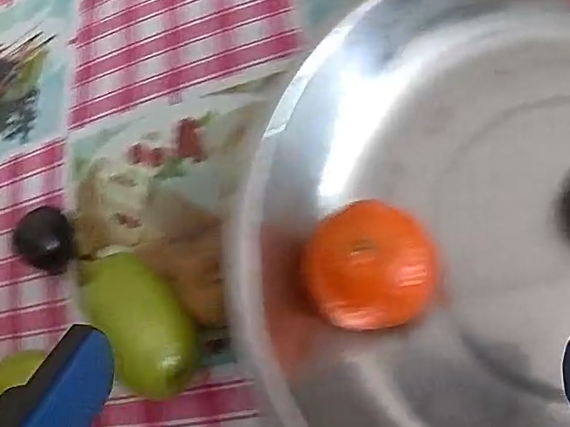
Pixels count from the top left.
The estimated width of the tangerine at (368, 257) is 40mm.
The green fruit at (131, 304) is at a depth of 165mm.
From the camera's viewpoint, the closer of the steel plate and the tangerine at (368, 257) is the tangerine.
